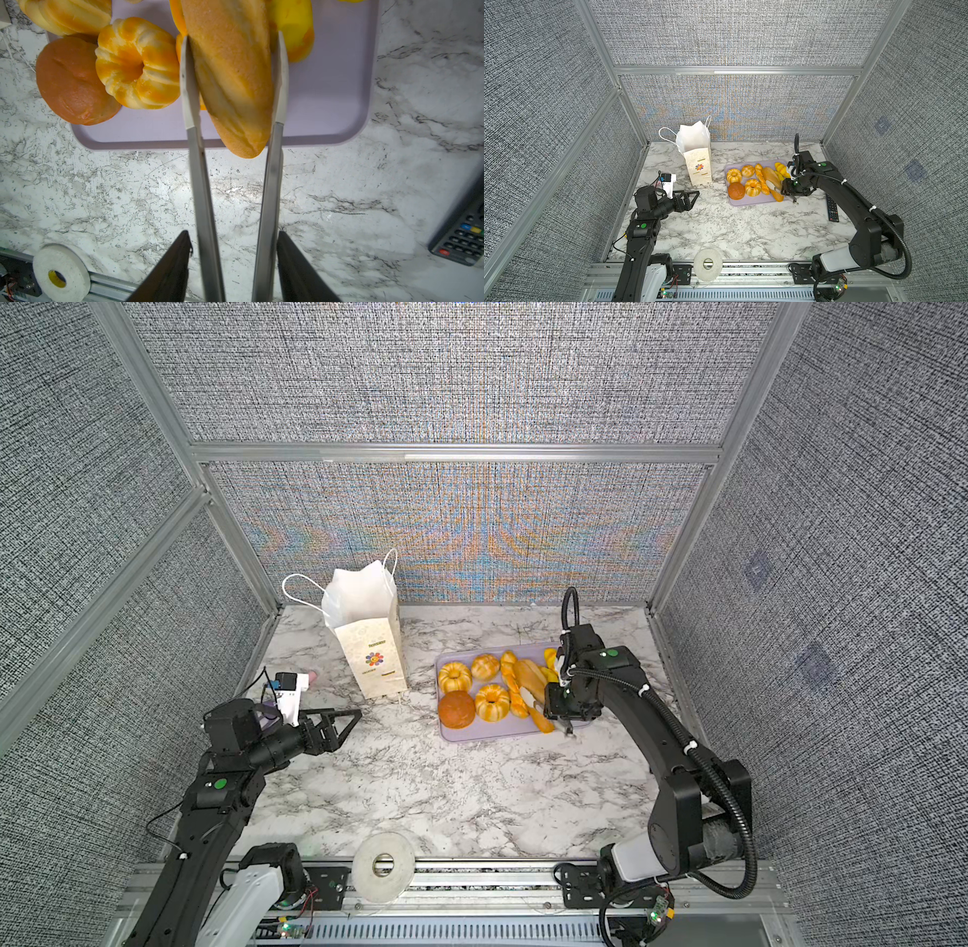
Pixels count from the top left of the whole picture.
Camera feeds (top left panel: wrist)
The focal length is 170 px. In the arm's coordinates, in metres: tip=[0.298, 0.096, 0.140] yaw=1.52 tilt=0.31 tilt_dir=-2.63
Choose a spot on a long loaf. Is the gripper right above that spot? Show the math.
Long loaf: at (230, 78)
Spot straight below the gripper: (232, 241)
Error right in the picture: about -0.012 m
Error up in the picture: about 0.090 m
Picture right, in the arm's axes = (cos(yaw), sin(yaw)) = (cos(1.52), sin(1.52)) = (0.051, 0.999)
Picture up, in the arm's axes = (-sin(yaw), cos(yaw)) = (-0.999, 0.051)
Move = error right * picture right + error up * picture up = -0.012 * (0.051, 0.999) + 0.090 * (-0.999, 0.051) = (-0.091, -0.007) m
New position = tip + move = (0.298, 0.096) + (-0.091, -0.007) = (0.207, 0.089) m
Length of the move = sqrt((-0.091)^2 + (-0.007)^2) = 0.091 m
Lined up (within 0.02 m)? 0.091 >= 0.02, so no
